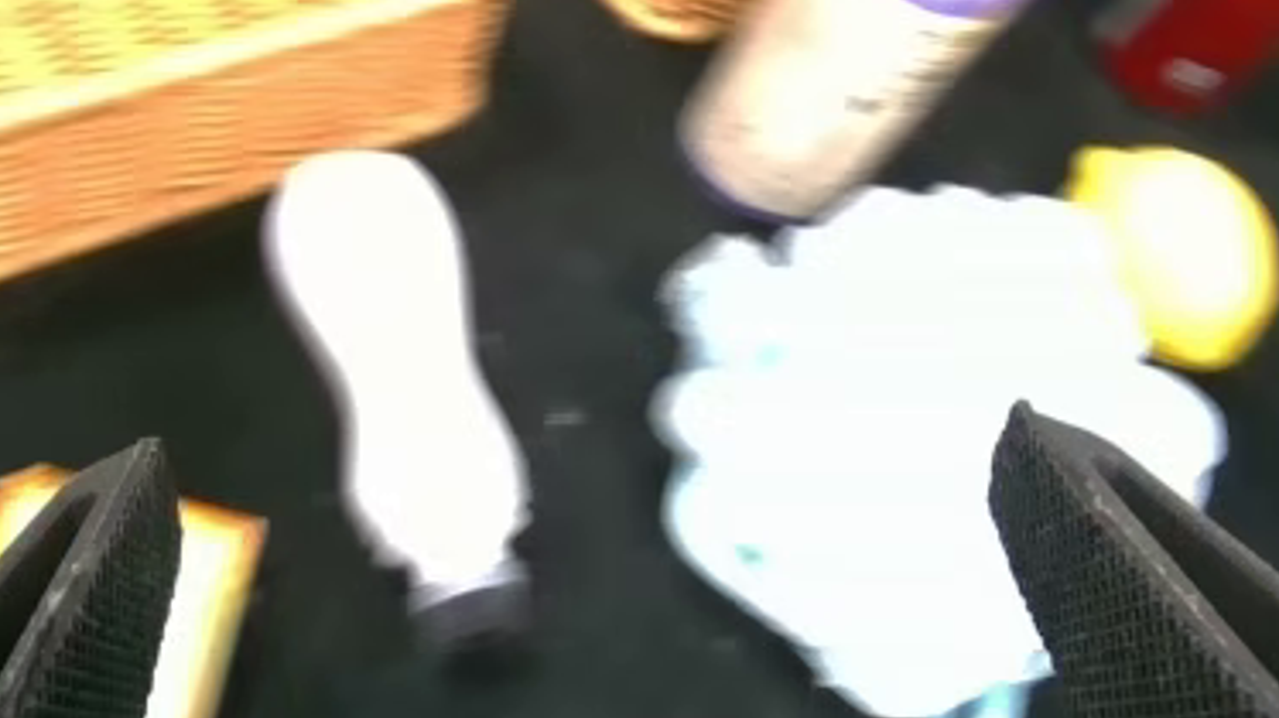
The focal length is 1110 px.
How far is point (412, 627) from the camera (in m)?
0.31
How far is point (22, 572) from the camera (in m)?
0.10
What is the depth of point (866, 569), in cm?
28.4
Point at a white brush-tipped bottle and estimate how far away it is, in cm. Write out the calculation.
Position in the image: (360, 223)
Endpoints: (333, 154), (492, 638)
Span in pixels = √((492 - 333)² + (638 - 154)²) = 509 px
True span ≈ 14.8 cm
Depth = focal length · true span / span in pixels = 1110 · 14.8 / 509 = 32.3 cm
